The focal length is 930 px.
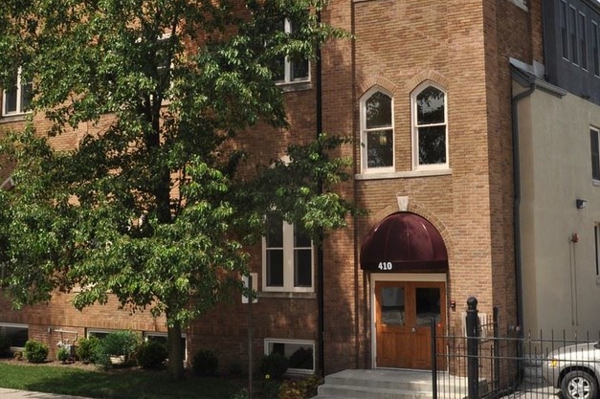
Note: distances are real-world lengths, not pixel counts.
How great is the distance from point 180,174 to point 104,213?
10.5ft

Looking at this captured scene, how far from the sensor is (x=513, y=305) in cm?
2018

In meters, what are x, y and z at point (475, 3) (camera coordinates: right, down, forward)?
(3.71, -4.15, 19.38)

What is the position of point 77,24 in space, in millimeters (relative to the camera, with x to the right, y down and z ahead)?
(-4607, -3640, 19315)

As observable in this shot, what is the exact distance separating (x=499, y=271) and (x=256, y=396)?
5.63 m

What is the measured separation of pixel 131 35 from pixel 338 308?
293 inches

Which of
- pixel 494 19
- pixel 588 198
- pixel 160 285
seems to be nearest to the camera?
pixel 160 285

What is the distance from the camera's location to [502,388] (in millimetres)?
19014

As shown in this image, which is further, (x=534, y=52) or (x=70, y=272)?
(x=534, y=52)

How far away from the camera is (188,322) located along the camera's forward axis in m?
20.0

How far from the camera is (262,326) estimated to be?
22086 millimetres

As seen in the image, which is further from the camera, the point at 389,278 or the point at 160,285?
the point at 389,278

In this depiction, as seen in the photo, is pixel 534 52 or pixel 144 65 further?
pixel 534 52

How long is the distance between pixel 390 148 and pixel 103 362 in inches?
356

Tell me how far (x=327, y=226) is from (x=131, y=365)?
884 cm

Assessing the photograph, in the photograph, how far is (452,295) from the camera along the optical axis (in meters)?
19.5

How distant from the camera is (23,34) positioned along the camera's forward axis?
1989 cm

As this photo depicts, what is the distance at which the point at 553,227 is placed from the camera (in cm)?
2199

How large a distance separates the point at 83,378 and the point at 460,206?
9.87 m

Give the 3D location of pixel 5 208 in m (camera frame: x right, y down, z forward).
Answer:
(-5.63, 0.15, 18.11)

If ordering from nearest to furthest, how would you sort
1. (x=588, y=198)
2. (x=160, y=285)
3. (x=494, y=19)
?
(x=160, y=285)
(x=494, y=19)
(x=588, y=198)

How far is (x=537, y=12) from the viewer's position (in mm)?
23285

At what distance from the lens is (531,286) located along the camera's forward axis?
20610mm
